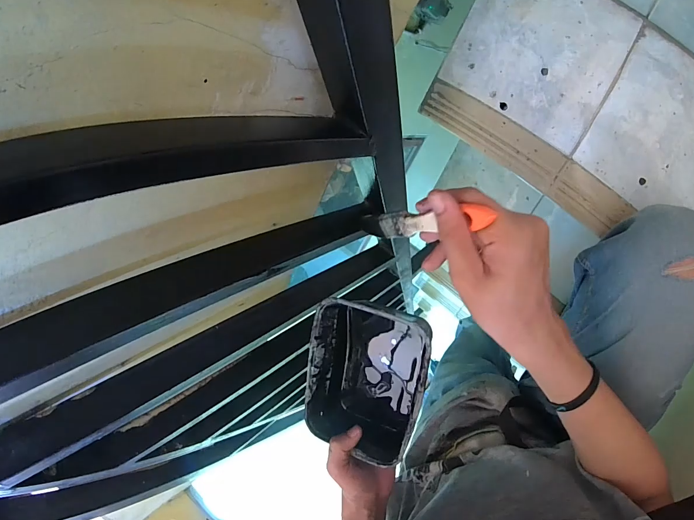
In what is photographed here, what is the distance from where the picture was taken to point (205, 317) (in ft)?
1.138

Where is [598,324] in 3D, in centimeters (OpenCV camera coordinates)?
(22.7, 6.2, 26.6)

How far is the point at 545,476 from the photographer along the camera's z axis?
25.7cm

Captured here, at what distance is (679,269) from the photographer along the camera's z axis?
0.183 metres

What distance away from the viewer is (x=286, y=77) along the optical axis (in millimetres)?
220

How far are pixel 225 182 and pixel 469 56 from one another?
1.062 ft

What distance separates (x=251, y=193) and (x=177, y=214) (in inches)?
2.82

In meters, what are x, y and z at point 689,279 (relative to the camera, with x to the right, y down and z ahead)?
(0.257, 0.019, 0.179)

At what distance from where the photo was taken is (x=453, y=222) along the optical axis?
9.18 inches

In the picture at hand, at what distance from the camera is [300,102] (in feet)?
0.818

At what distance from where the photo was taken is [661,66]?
23.2cm

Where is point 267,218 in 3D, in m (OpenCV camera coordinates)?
(-0.075, -0.038, 0.329)

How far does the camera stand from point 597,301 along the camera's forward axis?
0.271 meters

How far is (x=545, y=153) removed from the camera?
0.357 m

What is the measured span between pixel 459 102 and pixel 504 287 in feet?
0.915
